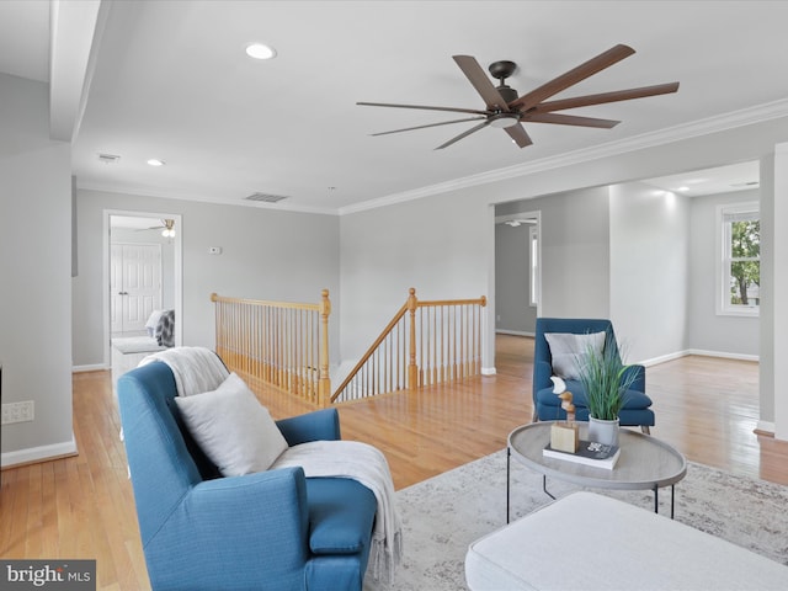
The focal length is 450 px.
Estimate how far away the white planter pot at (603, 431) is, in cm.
205.3
